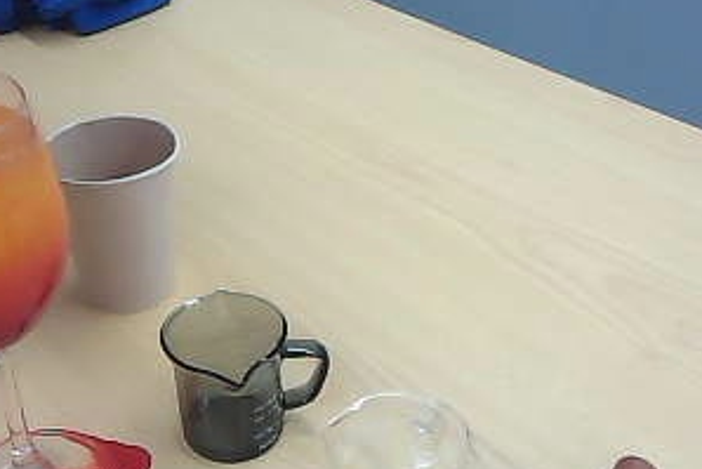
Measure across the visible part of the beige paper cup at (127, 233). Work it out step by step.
Physical span ≈ 11.0 cm
Edge pixels: (110, 115), (138, 309)
Apparent span = √((138 − 110)² + (309 − 115)²) = 196 px
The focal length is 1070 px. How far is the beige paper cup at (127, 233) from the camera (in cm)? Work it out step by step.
Depth = focal length × physical span / apparent span = 1070 × 11.0 / 196 = 60.1 cm
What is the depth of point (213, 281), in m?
0.631
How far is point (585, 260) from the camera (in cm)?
64.0
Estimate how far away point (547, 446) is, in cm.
51.7
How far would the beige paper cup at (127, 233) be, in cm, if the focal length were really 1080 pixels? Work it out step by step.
Depth = focal length × physical span / apparent span = 1080 × 11.0 / 196 = 60.6 cm
